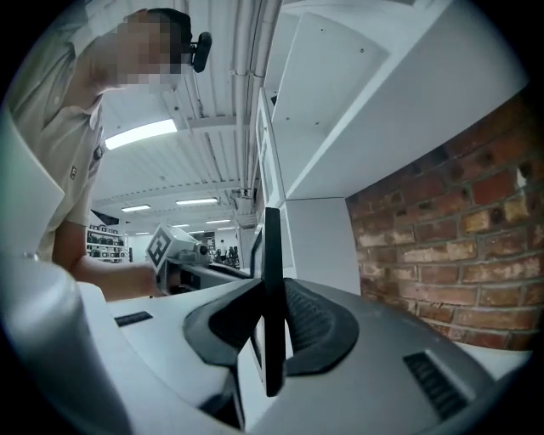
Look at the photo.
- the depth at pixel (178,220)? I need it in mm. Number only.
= 3555
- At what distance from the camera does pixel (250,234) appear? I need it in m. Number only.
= 2.580
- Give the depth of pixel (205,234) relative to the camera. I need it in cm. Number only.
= 376.8
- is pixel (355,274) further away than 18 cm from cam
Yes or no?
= yes
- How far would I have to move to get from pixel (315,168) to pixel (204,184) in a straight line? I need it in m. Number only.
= 3.575
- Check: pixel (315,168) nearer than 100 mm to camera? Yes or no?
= no
